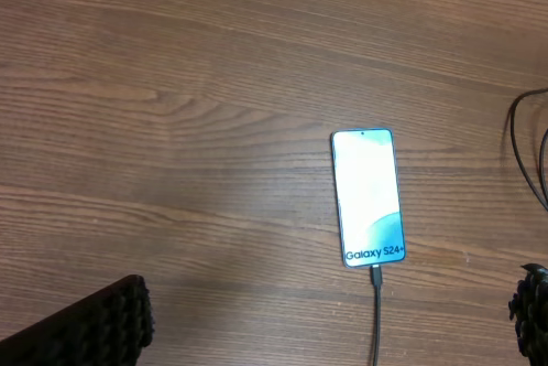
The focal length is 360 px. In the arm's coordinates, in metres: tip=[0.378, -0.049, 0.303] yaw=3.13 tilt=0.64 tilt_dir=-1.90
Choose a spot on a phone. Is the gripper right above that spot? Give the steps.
Phone: at (363, 146)
Spot straight below the gripper: (255, 237)
Gap right in the picture: about 0.120 m
Gap up in the picture: about 0.106 m
Picture right, in the arm's axes = (cos(yaw), sin(yaw)) = (cos(3.13), sin(3.13)) = (-1.000, 0.012)
Picture up, in the arm's axes = (-sin(yaw), cos(yaw)) = (-0.012, -1.000)
Move = gap right * picture right + gap up * picture up = 0.120 * (-1.000, 0.012) + 0.106 * (-0.012, -1.000) = (-0.121, -0.105) m
Target = tip + move = (0.378, -0.049) + (-0.121, -0.105) = (0.257, -0.154) m
Distance to move = sqrt((-0.121)^2 + (-0.105)^2) = 0.160 m
Lined up (within 0.02 m)? 0.160 >= 0.02, so no
